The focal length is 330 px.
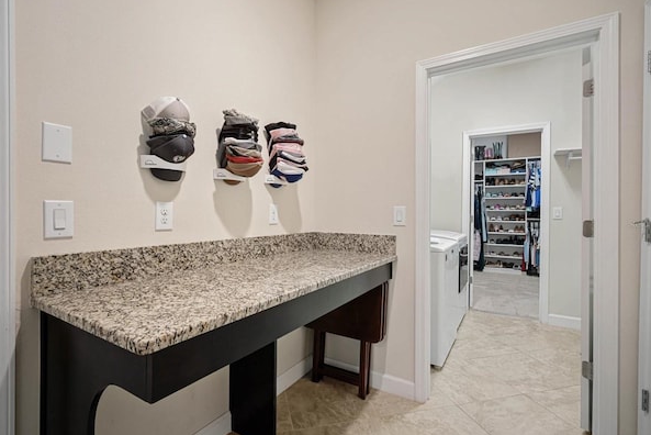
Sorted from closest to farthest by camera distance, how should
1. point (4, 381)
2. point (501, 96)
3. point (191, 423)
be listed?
point (4, 381) < point (191, 423) < point (501, 96)

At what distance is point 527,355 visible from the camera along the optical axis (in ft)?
8.76

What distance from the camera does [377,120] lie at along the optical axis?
210 cm

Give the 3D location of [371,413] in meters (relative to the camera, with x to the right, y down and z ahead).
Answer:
(0.26, 1.10, 1.83)

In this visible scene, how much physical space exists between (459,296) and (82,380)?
2.89m

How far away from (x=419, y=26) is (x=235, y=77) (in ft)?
3.69

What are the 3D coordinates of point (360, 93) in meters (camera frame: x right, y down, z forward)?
(0.23, -0.81, 2.16)

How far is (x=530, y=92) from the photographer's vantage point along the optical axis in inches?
147

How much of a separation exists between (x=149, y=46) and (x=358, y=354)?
207 centimetres

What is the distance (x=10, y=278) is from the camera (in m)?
0.93

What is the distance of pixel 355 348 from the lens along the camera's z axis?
2.23 metres

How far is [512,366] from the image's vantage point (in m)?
2.47

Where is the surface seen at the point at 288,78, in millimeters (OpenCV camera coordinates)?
(-241, -886, 2106)

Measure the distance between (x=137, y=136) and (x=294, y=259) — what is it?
946mm

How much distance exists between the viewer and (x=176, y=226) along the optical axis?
142 centimetres

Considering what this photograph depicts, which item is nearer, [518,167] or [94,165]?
[94,165]

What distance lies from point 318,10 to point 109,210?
200 cm

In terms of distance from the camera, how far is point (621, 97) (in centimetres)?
149

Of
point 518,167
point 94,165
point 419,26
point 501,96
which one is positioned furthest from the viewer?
point 518,167

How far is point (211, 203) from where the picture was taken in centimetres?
158

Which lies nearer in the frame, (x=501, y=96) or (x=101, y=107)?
(x=101, y=107)

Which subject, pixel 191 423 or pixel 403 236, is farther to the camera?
pixel 403 236

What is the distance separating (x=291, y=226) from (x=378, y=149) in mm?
743
